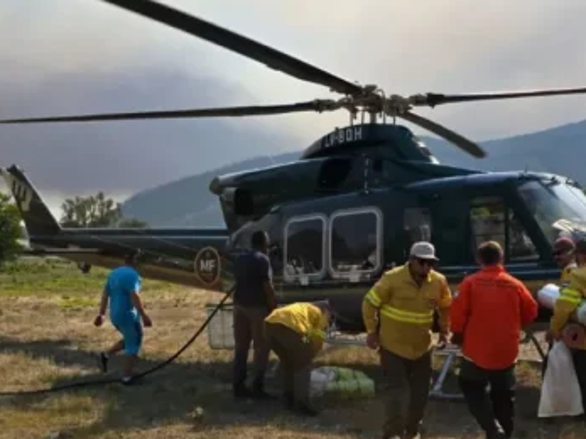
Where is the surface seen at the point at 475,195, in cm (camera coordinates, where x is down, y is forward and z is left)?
(-28, 943, -210)

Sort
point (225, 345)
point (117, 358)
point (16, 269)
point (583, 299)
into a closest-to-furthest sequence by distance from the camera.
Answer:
1. point (583, 299)
2. point (225, 345)
3. point (117, 358)
4. point (16, 269)

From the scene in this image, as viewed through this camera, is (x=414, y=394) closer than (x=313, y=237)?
Yes

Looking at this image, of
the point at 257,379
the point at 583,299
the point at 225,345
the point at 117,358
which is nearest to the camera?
the point at 583,299

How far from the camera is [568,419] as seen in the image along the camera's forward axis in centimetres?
798

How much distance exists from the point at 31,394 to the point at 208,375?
92.9 inches

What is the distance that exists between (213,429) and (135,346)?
9.44 ft

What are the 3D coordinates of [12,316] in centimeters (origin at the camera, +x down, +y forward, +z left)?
(226, 1988, 652)

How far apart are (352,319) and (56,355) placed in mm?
4896

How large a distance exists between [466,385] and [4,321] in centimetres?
1425

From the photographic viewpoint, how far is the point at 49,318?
19.5 metres

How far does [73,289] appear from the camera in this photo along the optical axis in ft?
114

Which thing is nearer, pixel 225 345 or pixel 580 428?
pixel 580 428

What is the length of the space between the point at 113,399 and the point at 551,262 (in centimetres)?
500

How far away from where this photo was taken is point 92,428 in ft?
25.5

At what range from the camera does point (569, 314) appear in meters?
6.13

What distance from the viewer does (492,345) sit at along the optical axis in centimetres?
642

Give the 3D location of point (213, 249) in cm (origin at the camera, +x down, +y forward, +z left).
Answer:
(45, 1273, 120)

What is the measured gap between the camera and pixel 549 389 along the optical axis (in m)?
6.20

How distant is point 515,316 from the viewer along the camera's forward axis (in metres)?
6.45

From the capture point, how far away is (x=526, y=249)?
9.02 metres

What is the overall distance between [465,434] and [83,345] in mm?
8433

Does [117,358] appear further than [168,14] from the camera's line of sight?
Yes
